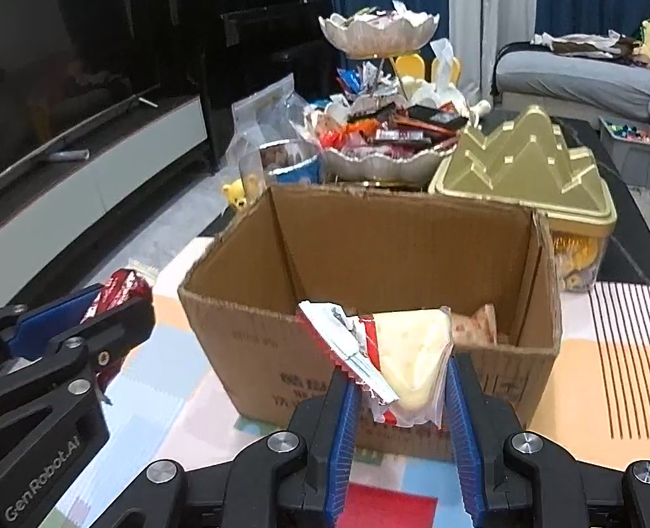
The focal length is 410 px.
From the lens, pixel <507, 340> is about 0.356 meters away.
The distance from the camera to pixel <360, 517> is 0.260 meters.
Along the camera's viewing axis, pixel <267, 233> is 0.363 meters out.
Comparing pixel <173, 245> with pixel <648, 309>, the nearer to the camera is pixel <648, 309>.
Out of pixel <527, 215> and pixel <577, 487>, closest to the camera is pixel <577, 487>.
